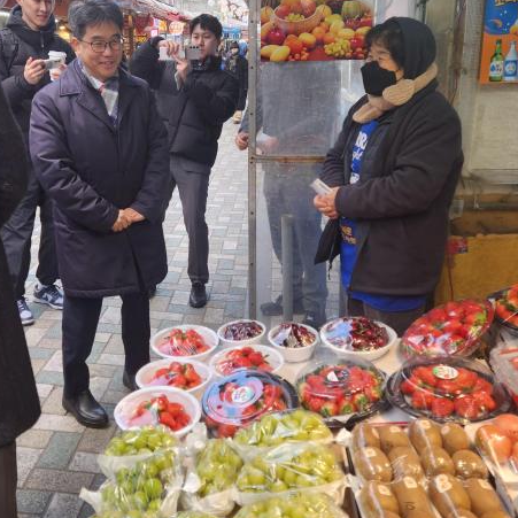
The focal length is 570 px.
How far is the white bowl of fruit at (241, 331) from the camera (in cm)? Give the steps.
Edges: (217, 335), (265, 329)
Actual size: about 22.5 cm
Apparent size = sqrt((265 - 217)^2 + (335 - 329)^2) = 48 px
Distance from the camera = focal length * actual size / apparent size = 570 * 22.5 / 48 = 267.2 cm
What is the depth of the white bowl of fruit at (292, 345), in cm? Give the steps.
Edges: (267, 338), (318, 338)
Actual size: about 21.7 cm
Apparent size = 318 - 267 = 51 px
Distance from the camera = focal length * actual size / apparent size = 570 * 21.7 / 51 = 242.5 cm
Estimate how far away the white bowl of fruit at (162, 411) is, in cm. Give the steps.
Edges: (115, 407), (200, 415)
Actual size: about 32.1 cm
Apparent size = sqrt((200 - 115)^2 + (415 - 407)^2) = 85 px
Distance from the camera = focal length * actual size / apparent size = 570 * 32.1 / 85 = 215.3 cm
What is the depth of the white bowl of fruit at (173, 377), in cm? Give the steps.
Edges: (137, 373), (208, 379)
Actual size: about 29.5 cm
Apparent size = sqrt((208 - 137)^2 + (379 - 373)^2) = 71 px
Distance from the camera = focal length * actual size / apparent size = 570 * 29.5 / 71 = 236.8 cm
